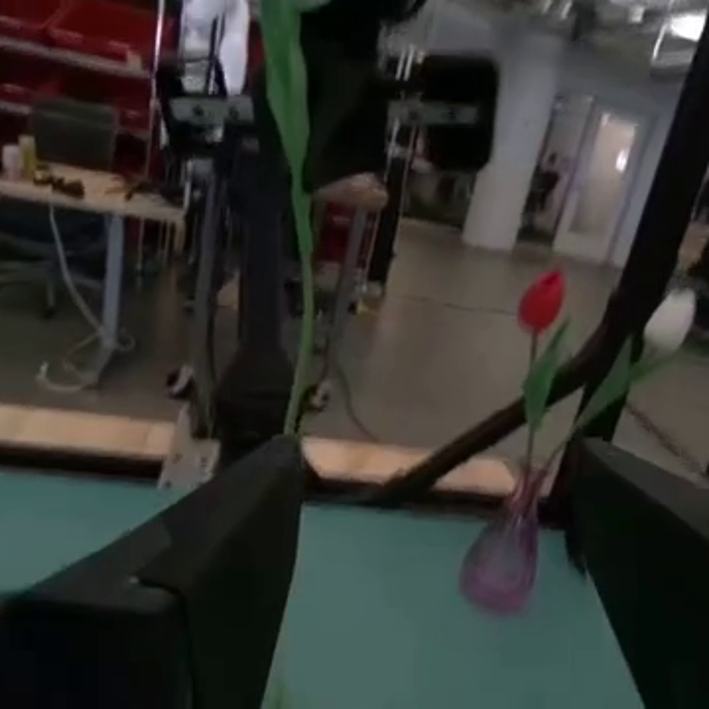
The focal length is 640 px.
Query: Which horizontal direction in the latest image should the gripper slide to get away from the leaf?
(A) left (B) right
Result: A
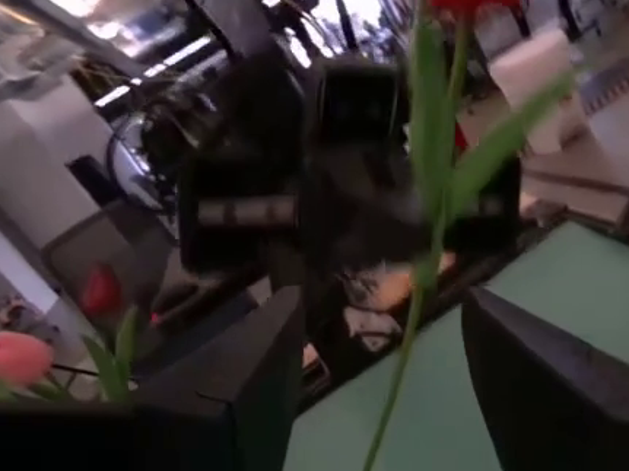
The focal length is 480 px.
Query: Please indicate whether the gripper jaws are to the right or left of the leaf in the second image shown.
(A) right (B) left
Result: A
